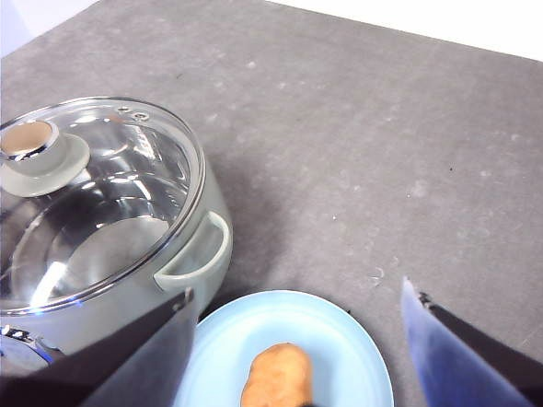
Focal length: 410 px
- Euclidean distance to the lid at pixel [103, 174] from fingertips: 0.39 m
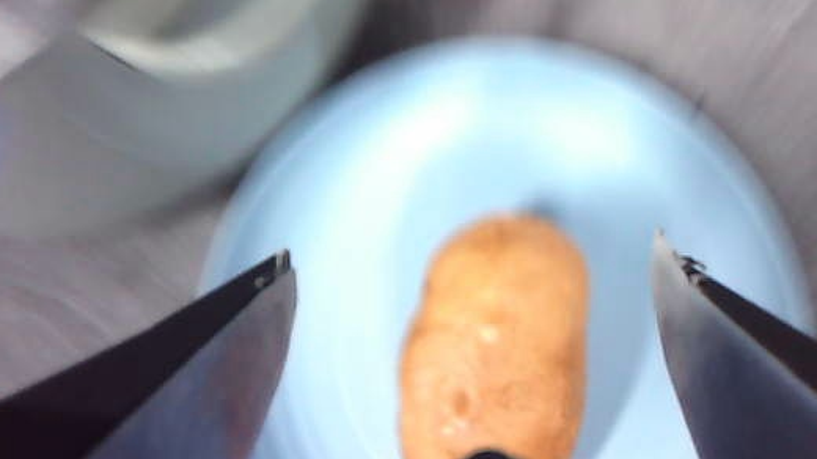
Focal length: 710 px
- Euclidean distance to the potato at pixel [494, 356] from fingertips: 0.07 m
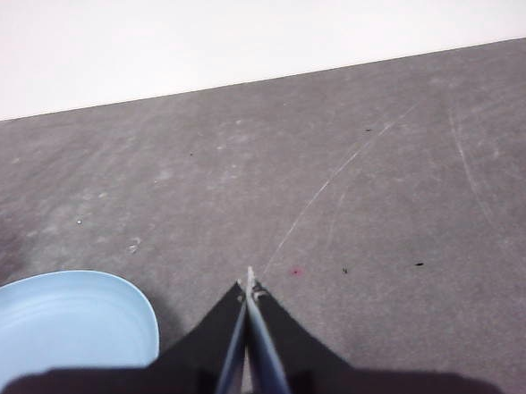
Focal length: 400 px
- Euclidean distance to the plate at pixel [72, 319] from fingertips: 0.22 m
